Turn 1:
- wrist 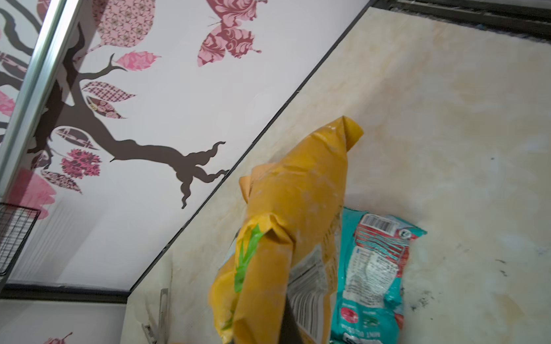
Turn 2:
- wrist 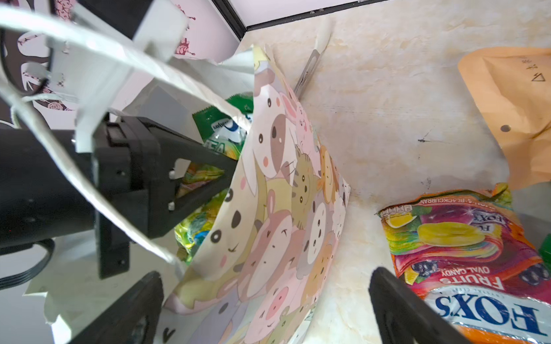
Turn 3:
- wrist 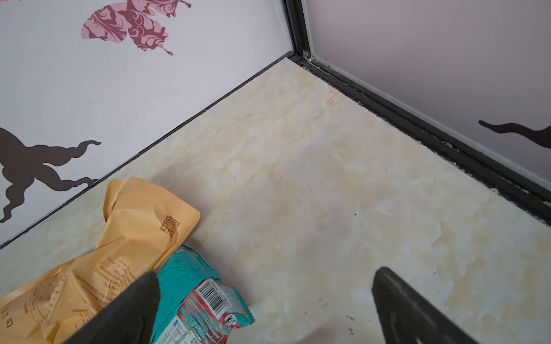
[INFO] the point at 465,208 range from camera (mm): 228
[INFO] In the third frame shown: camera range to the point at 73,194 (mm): 480
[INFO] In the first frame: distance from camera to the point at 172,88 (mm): 477
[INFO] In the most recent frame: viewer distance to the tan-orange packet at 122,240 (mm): 262
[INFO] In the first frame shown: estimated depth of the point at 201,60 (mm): 461
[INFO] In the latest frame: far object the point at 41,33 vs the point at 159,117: point at 159,117
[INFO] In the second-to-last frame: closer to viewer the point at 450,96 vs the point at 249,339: point at 249,339
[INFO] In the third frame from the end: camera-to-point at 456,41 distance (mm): 298
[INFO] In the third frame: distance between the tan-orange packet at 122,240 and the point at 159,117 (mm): 302
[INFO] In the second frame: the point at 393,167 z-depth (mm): 323
